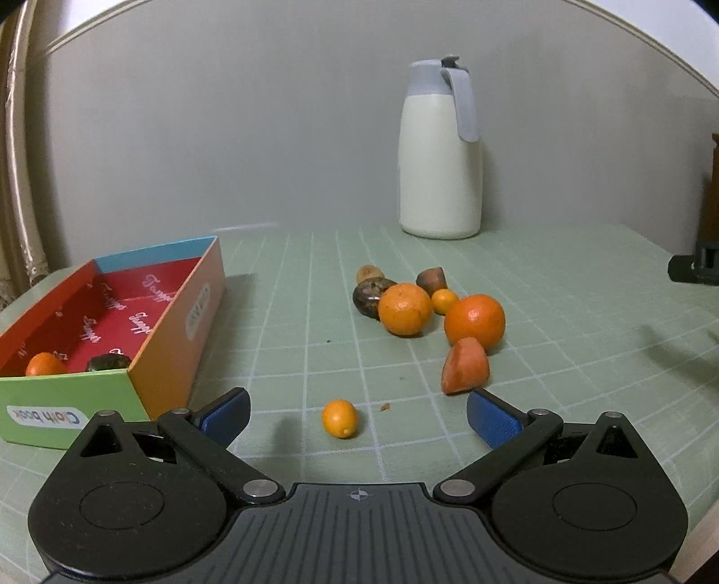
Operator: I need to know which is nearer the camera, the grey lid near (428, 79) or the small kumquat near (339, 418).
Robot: the small kumquat
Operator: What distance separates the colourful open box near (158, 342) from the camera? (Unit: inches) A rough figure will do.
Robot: 6 in
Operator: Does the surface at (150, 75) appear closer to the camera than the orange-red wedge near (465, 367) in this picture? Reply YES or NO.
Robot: NO
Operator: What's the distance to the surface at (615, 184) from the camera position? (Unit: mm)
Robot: 561 mm
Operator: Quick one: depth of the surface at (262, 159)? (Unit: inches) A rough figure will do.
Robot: 20 in
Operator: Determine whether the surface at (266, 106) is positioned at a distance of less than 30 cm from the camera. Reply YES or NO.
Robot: NO
